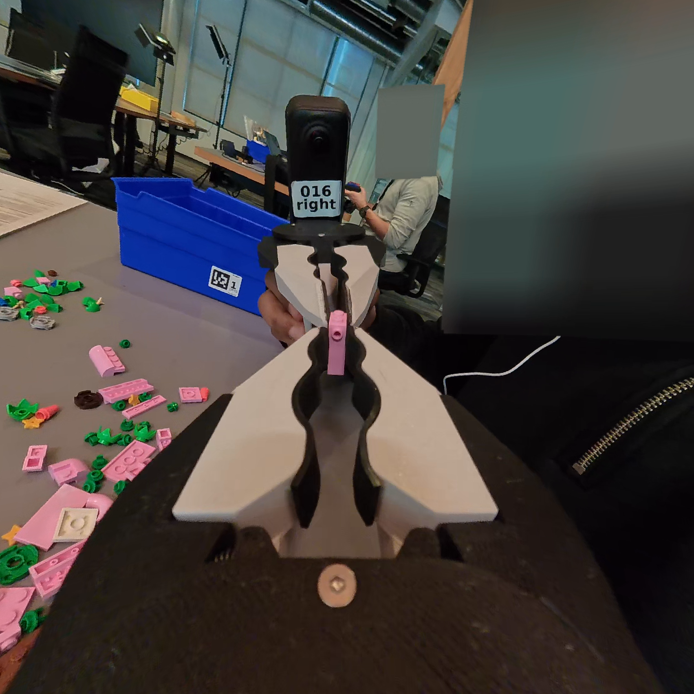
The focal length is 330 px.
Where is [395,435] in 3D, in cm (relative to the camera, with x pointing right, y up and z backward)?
(1.2, -2.2, -8.1)

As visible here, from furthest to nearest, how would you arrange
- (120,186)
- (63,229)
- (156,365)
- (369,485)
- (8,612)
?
(63,229), (120,186), (156,365), (8,612), (369,485)

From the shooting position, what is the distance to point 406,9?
4.07 meters

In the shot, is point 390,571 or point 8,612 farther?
point 8,612

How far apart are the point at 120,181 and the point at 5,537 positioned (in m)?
0.39

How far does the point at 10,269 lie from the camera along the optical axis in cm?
33.3

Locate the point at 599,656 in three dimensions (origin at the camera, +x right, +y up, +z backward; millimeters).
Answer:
(36, -44, -45)

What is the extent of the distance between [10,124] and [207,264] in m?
2.02

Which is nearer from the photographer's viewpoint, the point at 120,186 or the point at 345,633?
the point at 345,633

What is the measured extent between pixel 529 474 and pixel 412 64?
18.421 feet

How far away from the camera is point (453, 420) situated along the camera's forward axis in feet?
0.28

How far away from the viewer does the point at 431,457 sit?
0.07 m

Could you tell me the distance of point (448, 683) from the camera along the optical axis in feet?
0.13

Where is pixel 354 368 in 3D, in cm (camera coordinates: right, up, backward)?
(0.3, -0.9, -12.7)

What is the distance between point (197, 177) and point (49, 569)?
576.9 centimetres

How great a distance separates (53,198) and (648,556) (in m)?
0.79

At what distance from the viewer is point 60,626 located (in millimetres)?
46

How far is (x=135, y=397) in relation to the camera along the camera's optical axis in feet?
0.82

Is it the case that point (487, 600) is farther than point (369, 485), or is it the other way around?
point (369, 485)

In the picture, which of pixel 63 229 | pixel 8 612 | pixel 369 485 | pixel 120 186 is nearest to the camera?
pixel 369 485

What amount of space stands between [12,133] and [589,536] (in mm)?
2473

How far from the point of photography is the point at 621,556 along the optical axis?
16.6cm

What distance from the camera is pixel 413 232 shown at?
1830 mm
